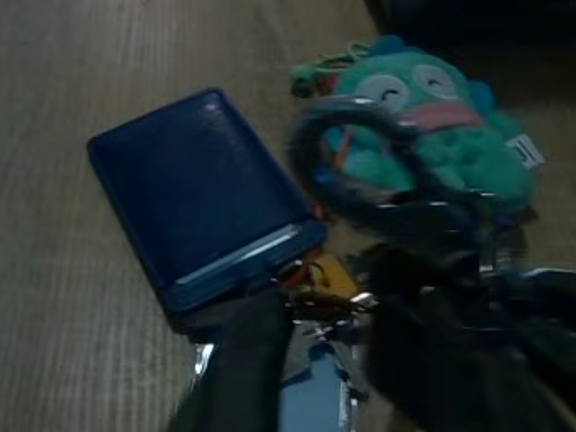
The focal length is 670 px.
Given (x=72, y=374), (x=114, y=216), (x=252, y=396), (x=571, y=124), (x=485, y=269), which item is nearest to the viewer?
(x=252, y=396)

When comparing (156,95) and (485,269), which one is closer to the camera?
(485,269)

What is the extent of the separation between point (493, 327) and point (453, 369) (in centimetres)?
1.6

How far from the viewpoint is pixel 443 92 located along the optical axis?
0.944 ft

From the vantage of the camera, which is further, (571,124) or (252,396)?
(571,124)

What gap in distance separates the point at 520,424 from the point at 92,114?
10.76 inches

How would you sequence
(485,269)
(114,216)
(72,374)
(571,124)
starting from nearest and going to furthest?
1. (485,269)
2. (72,374)
3. (114,216)
4. (571,124)

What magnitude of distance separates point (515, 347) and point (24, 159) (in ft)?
0.822

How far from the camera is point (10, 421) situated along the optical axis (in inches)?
8.92

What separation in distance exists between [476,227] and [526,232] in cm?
19.5

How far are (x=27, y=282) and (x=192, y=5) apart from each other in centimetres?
18.6

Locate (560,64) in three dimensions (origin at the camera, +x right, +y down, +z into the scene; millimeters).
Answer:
(155, -86, 370)

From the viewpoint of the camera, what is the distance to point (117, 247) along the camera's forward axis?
0.893 feet

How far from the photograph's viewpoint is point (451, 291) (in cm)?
11.2

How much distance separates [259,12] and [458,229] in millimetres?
284

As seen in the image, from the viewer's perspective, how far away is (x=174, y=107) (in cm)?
30.9

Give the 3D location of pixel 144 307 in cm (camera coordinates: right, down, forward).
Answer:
(-5.4, 3.5, 25.6)

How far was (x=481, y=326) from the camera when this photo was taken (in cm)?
10.3

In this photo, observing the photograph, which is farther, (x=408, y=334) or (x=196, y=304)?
(x=196, y=304)

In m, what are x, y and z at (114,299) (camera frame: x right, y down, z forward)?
(-0.066, 0.032, 0.257)

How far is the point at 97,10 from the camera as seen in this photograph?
0.359m

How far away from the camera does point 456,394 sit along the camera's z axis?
0.088 m

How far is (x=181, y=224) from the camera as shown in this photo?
10.56 inches
